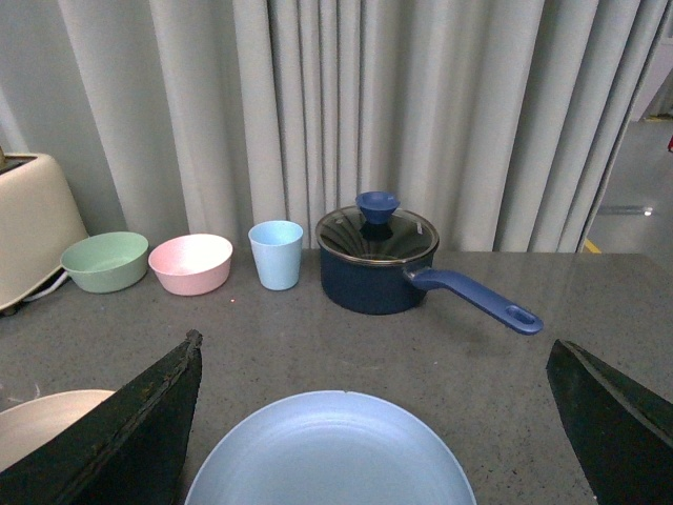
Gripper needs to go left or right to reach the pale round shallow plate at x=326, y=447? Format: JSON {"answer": "left"}
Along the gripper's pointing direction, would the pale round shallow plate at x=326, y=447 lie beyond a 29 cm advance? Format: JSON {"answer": false}
